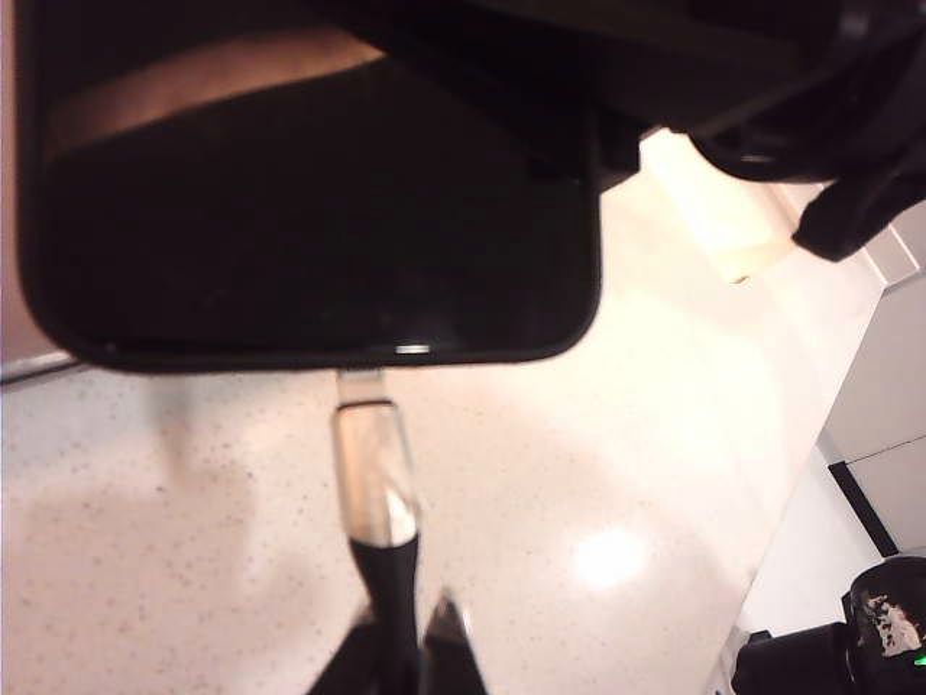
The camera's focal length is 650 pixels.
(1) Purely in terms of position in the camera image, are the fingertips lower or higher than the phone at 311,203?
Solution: Lower.
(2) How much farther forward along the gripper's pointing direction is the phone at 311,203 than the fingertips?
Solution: Approximately 2.2 cm.
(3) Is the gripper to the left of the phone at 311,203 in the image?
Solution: No.
